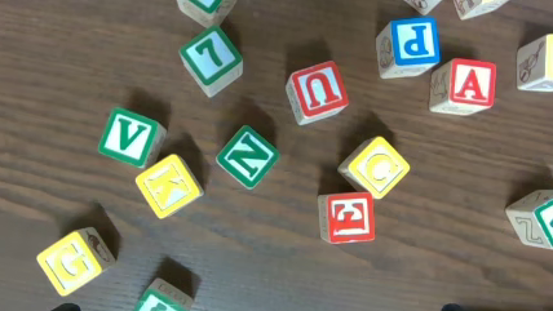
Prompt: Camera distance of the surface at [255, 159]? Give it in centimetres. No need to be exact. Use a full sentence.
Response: Measured from the camera, the surface at [255, 159] is 26 cm away.

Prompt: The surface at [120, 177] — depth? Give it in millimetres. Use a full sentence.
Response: The distance between the lens and the surface at [120, 177] is 281 mm.

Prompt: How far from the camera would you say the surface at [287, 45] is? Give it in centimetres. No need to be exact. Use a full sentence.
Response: The camera is separated from the surface at [287, 45] by 30 cm.

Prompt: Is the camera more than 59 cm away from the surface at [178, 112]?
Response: Nope.

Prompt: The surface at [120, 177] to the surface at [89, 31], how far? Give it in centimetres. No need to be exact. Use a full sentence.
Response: Going straight from the surface at [120, 177] to the surface at [89, 31] covers 10 cm.

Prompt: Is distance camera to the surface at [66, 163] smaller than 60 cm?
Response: Yep.

